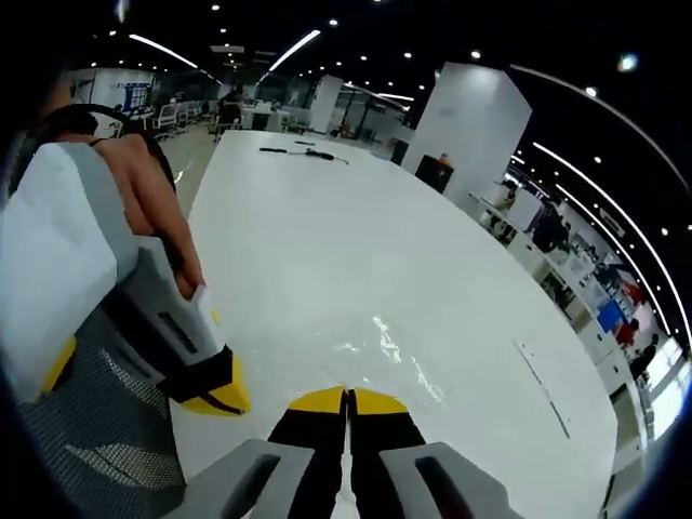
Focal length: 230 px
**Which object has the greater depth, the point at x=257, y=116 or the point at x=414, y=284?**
point at x=257, y=116

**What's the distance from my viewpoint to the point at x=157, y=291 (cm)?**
6.5

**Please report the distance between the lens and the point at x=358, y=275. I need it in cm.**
37.6

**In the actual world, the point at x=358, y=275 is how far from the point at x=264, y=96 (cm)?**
584.3

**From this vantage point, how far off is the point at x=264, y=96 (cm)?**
391.7

